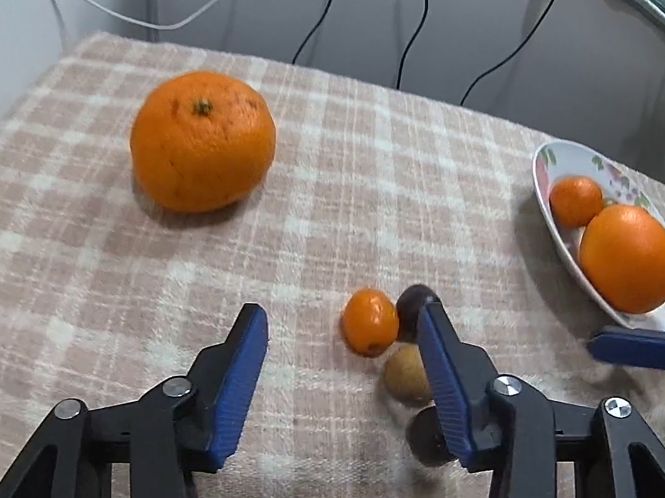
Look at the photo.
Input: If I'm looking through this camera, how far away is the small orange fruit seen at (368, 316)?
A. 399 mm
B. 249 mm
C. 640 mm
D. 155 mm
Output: D.
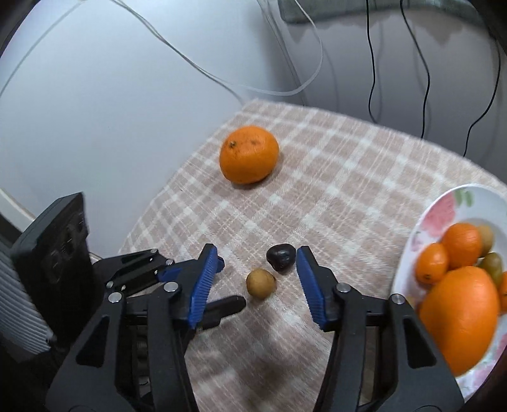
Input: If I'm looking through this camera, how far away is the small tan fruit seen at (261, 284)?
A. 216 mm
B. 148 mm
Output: B.
